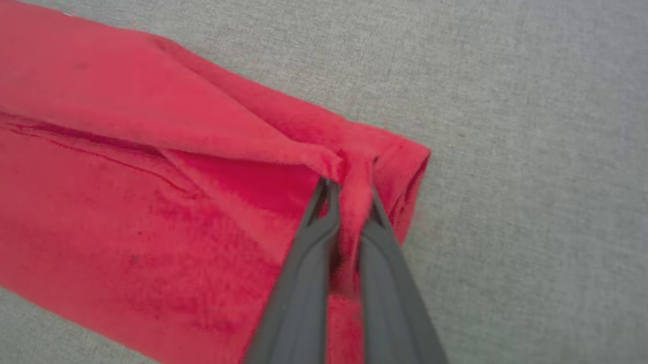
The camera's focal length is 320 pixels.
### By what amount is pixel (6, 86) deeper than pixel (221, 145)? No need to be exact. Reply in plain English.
Pixel (6, 86) is 3 cm farther back.

